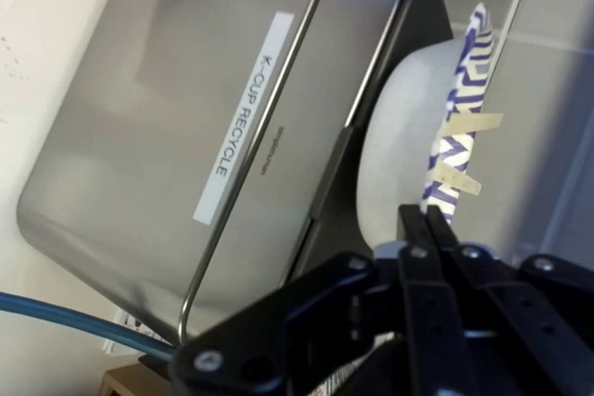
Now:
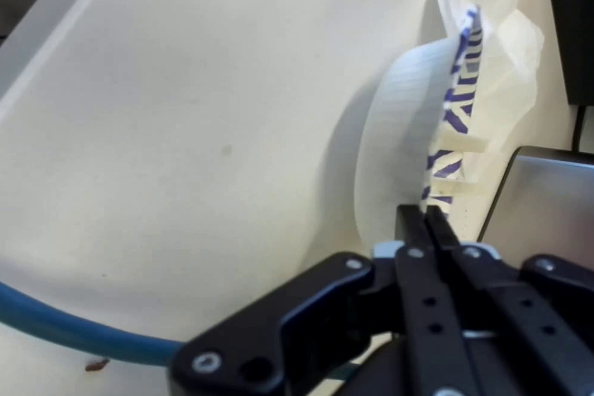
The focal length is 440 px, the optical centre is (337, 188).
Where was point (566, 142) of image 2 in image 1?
out of view
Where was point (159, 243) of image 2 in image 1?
out of view
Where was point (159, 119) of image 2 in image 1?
out of view
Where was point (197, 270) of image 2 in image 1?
out of view
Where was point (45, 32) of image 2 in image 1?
out of view
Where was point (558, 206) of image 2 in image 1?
[152, 29]
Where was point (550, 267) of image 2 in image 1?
on the gripper
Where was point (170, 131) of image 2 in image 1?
out of view
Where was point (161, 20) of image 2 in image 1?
out of view
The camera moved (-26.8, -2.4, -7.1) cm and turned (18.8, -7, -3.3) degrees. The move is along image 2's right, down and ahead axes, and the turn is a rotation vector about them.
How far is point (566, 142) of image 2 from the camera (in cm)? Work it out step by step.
Same point in image 1: out of view, so can't triangulate
Depth by eye ≈ 59.0 cm
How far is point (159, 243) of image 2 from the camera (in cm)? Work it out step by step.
Same point in image 1: out of view, so can't triangulate
Depth by eye ≈ 16.0 cm
